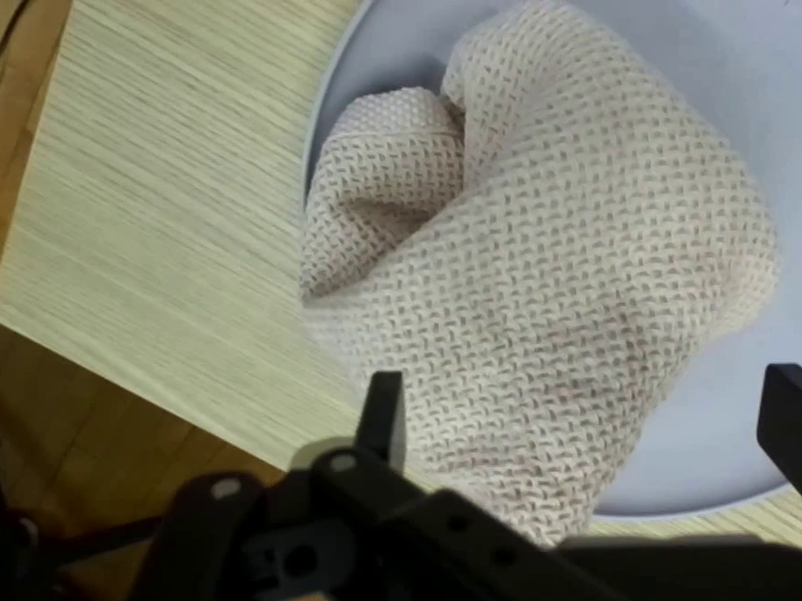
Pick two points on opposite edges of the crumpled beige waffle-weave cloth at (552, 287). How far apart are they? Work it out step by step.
Physical size ≈ 14.7 cm
Edges: (341, 116), (671, 383)
Size in the image = √((671 - 341)² + (383 - 116)²) = 424 px
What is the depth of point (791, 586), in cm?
8.6
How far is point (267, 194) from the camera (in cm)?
27.8
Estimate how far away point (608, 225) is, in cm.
18.8
